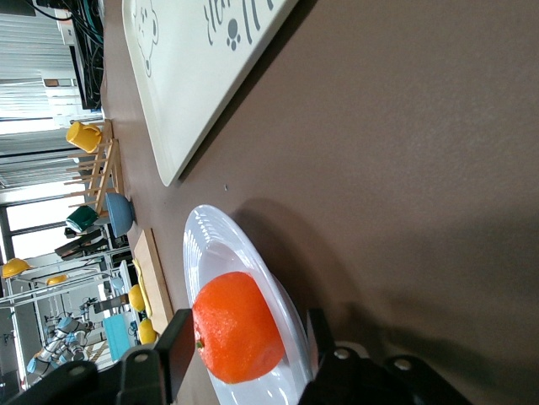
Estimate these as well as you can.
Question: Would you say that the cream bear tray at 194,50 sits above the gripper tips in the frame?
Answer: Yes.

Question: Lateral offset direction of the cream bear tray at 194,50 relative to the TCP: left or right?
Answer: Left, judging by the image.

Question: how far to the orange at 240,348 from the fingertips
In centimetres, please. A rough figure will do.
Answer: 3 centimetres.

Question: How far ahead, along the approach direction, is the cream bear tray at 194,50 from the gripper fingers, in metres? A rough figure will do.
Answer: The cream bear tray at 194,50: 0.14 metres.

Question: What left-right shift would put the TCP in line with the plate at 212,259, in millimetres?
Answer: 39 millimetres to the left to line up with the plate at 212,259.

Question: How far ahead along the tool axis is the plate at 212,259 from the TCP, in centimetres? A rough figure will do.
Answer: About 12 centimetres along the axis.

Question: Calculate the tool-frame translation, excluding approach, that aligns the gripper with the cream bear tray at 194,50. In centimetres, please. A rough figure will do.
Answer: The in-plane displacement from the gripper axis to the cream bear tray at 194,50 amounts to 6 centimetres to the left and 18 centimetres up.

